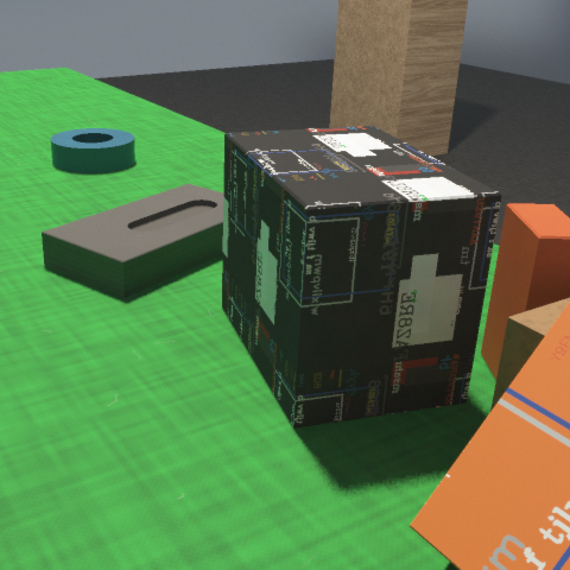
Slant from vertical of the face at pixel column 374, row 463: 90°
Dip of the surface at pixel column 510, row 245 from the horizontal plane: 90°
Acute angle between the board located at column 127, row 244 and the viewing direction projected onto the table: 34°
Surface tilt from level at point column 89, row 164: 90°
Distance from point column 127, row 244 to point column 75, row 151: 20 centimeters
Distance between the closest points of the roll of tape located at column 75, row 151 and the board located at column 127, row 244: 11 centimeters
